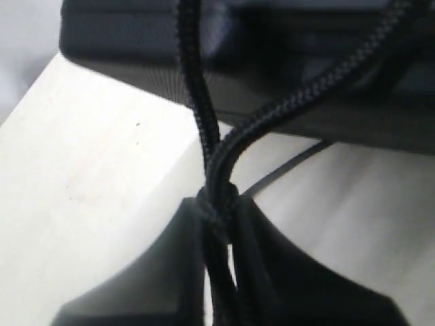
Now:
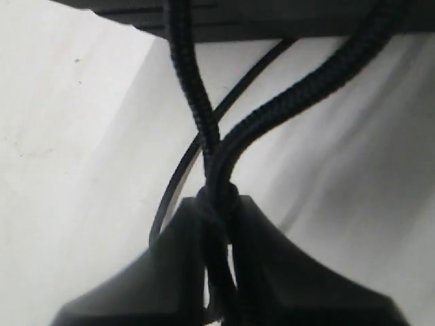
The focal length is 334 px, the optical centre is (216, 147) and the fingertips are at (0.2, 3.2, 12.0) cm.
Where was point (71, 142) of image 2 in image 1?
[120, 193]
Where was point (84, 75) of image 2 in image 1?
[141, 138]
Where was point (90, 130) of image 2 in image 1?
[140, 186]
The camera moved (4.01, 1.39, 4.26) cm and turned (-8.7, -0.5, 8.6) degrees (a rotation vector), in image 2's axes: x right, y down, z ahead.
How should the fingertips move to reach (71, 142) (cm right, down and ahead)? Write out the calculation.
Same point in image 1: (120, 193)
Lens distortion: small
Without the rotation = (120, 193) rotated by (8.7, 0.5, -8.6) degrees = (128, 156)
Shift in x = 128 − 71 = 57 px
Pixels from centre = 128 − 216 = -88 px
Depth = (focal length × move right − pixels from centre × move ahead) ÷ shift = (334 × 4.01 − (-88) × 4.26) ÷ 57 = (1339.34 − (-374.88)) ÷ 57 = 1714.22 ÷ 57 = 30.1 cm
Right of the camera = (x − centre x) × depth ÷ focal length = (71 − 216) × 30.1 ÷ 334 = -13.1 cm
Down from the camera = (y − centre y) × depth ÷ focal length = (142 − 147) × 30.1 ÷ 334 = -0.5 cm
Offset = (right, down, depth) − fingertips = (-13.1, -0.5, 30.1) − (0.2, 3.2, 12.0) = (-13.3, -3.7, 18.1) cm
Between the fingers? no
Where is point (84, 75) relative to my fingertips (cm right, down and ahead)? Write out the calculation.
Same point in image 1: (141, 138)
Lens distortion: small
Without the rotation = (141, 138) rotated by (8.7, 0.5, -8.6) degrees = (139, 98)
Shift in x = 139 − 84 = 55 px
Pixels from centre = 139 − 216 = -77 px
Depth = (focal length × move right − pixels from centre × move ahead) ÷ shift = (334 × 4.01 − (-77) × 4.26) ÷ 55 = (1339.34 − (-328.02)) ÷ 55 = 1667.36 ÷ 55 = 30.3 cm
Right of the camera = (x − centre x) × depth ÷ focal length = (84 − 216) × 30.3 ÷ 334 = -12.0 cm
Down from the camera = (y − centre y) × depth ÷ focal length = (75 − 147) × 30.3 ÷ 334 = -6.5 cm
Offset = (right, down, depth) − fingertips = (-12.0, -6.5, 30.3) − (0.2, 3.2, 12.0) = (-12.2, -9.7, 18.3) cm
Between the fingers? no
